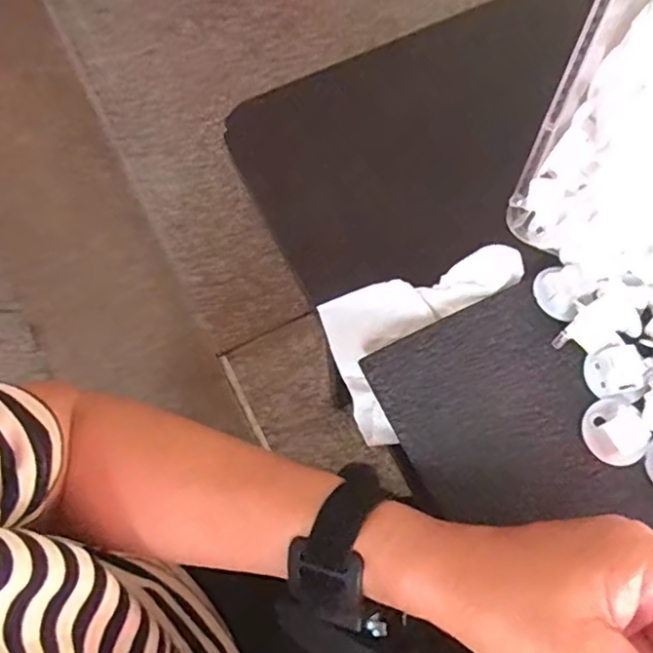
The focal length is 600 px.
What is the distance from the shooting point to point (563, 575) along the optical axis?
22.4 centimetres

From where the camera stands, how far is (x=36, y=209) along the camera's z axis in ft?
4.391

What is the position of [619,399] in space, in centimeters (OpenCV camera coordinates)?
(15.0, 3.7, 30.4)

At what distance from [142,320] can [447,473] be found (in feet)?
3.194

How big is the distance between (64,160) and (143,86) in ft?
0.829

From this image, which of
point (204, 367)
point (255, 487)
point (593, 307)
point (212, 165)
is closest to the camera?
point (255, 487)

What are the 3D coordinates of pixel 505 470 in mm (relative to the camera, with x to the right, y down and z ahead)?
(90, 73, 300)

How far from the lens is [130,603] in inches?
10.88

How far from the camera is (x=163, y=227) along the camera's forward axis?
4.027ft

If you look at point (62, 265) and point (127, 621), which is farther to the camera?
point (62, 265)

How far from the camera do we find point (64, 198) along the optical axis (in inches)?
52.57

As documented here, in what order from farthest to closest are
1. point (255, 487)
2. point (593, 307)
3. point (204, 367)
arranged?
point (204, 367), point (593, 307), point (255, 487)

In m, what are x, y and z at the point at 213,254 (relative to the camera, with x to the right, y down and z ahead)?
(-0.224, -0.142, 1.196)

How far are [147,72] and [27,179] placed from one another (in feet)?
1.217

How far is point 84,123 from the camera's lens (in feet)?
4.440

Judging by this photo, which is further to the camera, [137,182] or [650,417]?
[137,182]

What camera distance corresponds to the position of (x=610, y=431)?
0.963 feet

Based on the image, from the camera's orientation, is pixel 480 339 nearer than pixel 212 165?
Yes

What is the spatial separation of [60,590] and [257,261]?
0.983 m

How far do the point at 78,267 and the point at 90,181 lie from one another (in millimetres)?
253

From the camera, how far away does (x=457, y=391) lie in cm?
30.6

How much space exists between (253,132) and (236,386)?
2.367ft

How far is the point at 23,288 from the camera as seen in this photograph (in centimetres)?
121.4
